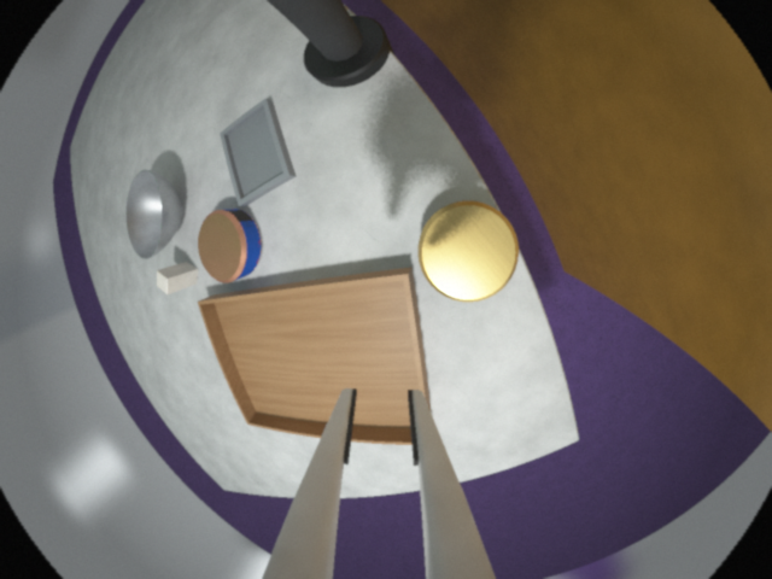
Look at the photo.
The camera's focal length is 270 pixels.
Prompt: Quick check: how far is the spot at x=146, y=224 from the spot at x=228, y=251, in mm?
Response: Approx. 211mm

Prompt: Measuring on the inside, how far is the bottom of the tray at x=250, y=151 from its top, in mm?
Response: Approx. 8mm

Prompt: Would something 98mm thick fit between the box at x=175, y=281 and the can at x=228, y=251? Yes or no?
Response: No

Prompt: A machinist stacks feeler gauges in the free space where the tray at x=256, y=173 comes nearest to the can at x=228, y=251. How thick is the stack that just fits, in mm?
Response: Approx. 5mm

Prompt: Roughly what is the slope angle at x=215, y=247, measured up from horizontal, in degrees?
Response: Approx. 0 degrees

